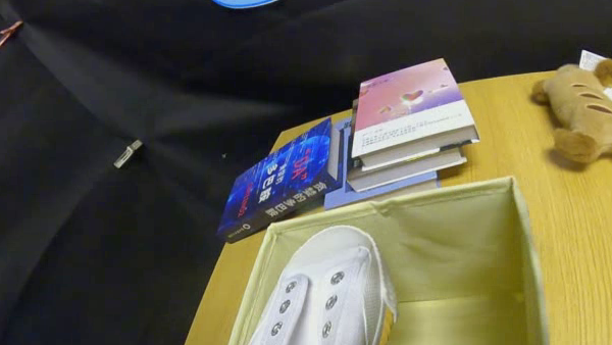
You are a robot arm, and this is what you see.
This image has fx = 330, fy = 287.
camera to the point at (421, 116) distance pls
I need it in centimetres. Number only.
39.7

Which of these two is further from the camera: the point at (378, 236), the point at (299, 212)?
point at (299, 212)

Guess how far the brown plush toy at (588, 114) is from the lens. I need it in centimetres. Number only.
29.9

